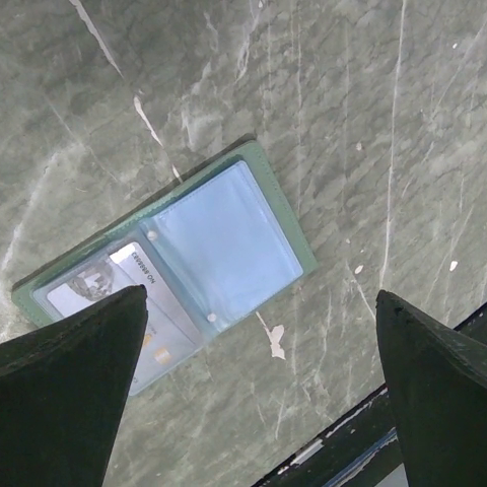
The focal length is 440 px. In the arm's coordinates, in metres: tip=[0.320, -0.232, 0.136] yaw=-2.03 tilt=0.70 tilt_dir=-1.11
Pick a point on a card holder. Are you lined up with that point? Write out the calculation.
Card holder: pixel (214, 235)
Going straight down, the gripper lands at: (172, 213)
Error right in the picture ≈ 0.024 m
Error up in the picture ≈ -0.016 m
Picture right, in the arm's axes = (cos(yaw), sin(yaw)) = (cos(-2.03), sin(-2.03)) = (-0.443, -0.896)
Picture up, in the arm's axes = (-sin(yaw), cos(yaw)) = (0.896, -0.443)
Move = error right · picture right + error up · picture up = 0.024 · (-0.443, -0.896) + (-0.016) · (0.896, -0.443) = (-0.025, -0.014) m
Goal = tip + move = (0.320, -0.232) + (-0.025, -0.014) = (0.295, -0.246) m
Distance to move = √((-0.025)² + (-0.014)²) = 0.029 m
Lined up (within 0.02 m)? 0.029 ≥ 0.02, so no
